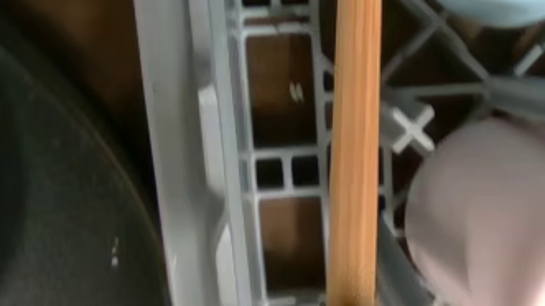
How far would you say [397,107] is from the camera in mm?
129

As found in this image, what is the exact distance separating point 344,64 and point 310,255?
0.150m

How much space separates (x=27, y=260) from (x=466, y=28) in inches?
7.87

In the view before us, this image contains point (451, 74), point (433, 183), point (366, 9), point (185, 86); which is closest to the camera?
point (366, 9)

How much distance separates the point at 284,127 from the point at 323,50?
0.036 metres

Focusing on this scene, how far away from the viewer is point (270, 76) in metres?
0.212

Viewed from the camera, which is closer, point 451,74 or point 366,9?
point 366,9

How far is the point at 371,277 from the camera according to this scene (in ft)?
0.277

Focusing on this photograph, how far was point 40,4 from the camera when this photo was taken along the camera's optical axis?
21.2 centimetres

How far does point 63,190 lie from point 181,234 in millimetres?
118

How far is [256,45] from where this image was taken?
209mm

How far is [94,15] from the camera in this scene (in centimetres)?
21.3

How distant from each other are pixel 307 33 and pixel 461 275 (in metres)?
0.101

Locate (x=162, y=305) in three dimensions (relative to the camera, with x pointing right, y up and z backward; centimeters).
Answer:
(-4.5, -6.4, -23.0)

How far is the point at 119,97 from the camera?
0.712ft

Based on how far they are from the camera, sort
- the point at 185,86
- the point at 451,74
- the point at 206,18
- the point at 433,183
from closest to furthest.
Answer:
the point at 185,86, the point at 206,18, the point at 433,183, the point at 451,74

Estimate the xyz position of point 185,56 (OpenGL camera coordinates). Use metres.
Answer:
(-0.018, 0.020, -0.117)

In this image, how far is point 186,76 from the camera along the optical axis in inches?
4.65

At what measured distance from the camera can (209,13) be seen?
146 mm

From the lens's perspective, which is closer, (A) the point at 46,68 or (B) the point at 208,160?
(B) the point at 208,160

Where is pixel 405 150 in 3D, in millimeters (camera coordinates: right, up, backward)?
(52, 1, -205)

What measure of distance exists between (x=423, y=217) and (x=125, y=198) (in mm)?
117

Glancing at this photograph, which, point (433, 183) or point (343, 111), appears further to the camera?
point (433, 183)
